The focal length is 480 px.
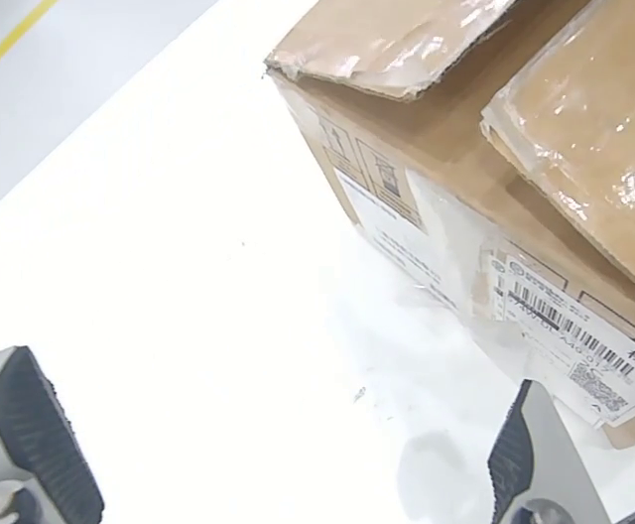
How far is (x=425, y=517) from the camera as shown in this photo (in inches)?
11.13

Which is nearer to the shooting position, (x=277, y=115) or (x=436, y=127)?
(x=436, y=127)

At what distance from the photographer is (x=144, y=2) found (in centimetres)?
175.9

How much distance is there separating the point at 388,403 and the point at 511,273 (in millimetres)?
159

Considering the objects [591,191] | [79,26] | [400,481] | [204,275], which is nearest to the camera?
[591,191]

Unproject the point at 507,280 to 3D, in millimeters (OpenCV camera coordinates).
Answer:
(79, 8, 205)

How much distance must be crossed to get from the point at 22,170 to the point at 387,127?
1.774 m

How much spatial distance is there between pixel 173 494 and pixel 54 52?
1.982 m

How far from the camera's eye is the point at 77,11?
74.64 inches

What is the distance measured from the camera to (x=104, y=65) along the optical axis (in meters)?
1.696

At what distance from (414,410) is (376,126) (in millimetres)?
193

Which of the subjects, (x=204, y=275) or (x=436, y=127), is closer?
(x=436, y=127)

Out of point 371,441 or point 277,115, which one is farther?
point 277,115

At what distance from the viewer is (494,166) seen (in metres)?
0.182

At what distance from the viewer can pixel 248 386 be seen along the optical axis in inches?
14.20

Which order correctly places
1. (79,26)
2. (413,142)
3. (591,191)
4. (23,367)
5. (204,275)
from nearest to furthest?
1. (23,367)
2. (591,191)
3. (413,142)
4. (204,275)
5. (79,26)

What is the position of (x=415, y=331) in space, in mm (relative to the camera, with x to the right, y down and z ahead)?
(69, 49, 339)

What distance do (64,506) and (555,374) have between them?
241mm

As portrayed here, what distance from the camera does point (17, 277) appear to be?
502 millimetres

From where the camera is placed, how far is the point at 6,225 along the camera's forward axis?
0.543m

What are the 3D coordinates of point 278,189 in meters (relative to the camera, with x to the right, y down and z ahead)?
(-0.034, -0.062, 0.430)

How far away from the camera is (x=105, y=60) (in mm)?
1703

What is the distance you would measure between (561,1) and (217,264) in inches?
11.64
